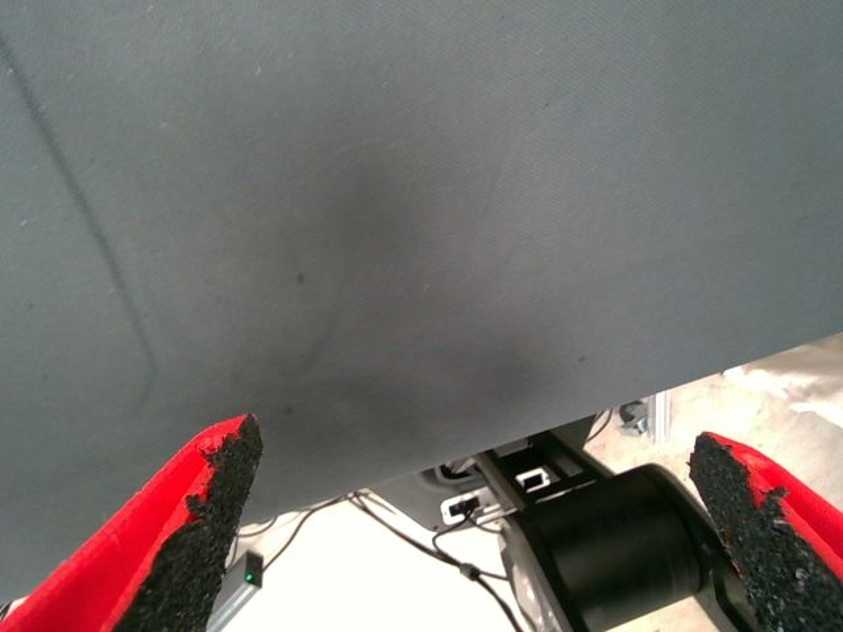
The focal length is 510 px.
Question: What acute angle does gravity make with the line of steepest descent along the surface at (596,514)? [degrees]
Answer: 4

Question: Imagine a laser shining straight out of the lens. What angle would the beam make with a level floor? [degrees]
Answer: 65

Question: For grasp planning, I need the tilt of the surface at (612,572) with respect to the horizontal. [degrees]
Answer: 40

